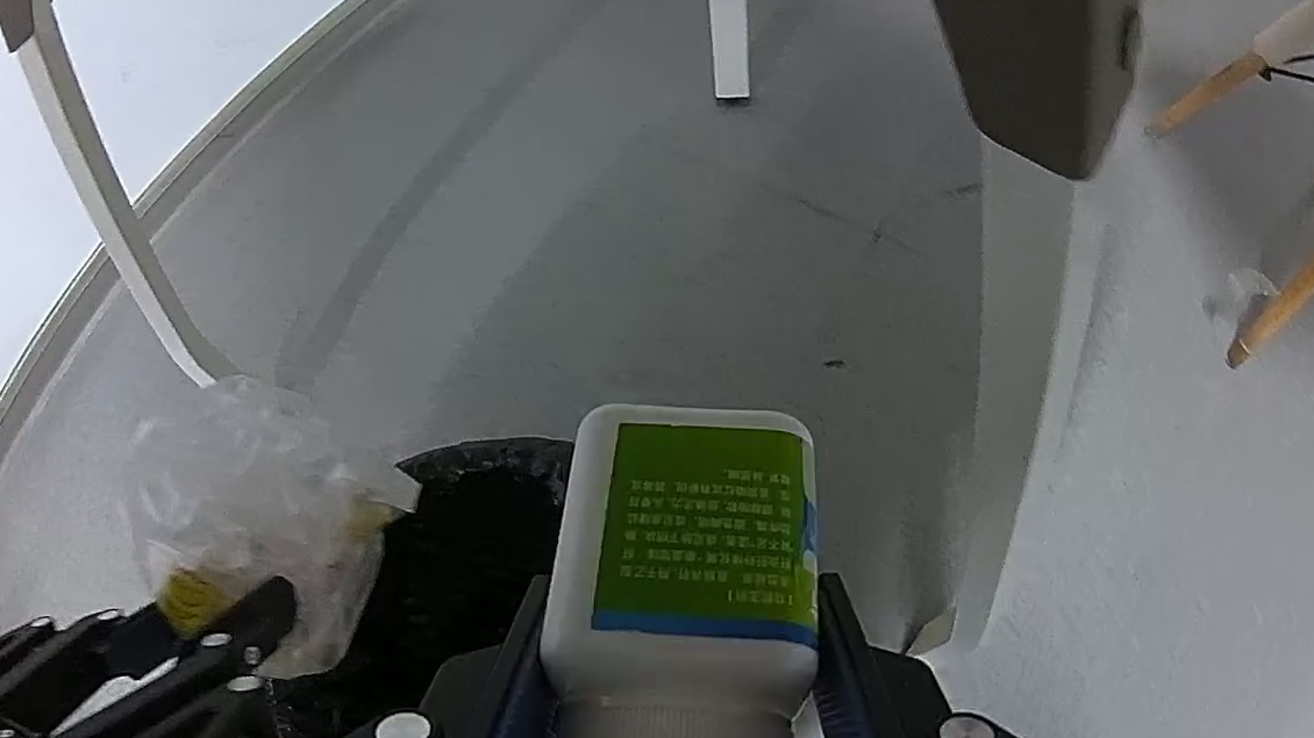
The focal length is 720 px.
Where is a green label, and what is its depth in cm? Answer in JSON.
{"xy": [693, 537], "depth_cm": 10.0}
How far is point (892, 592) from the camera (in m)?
0.57
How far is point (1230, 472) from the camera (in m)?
0.58
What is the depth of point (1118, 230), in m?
0.71
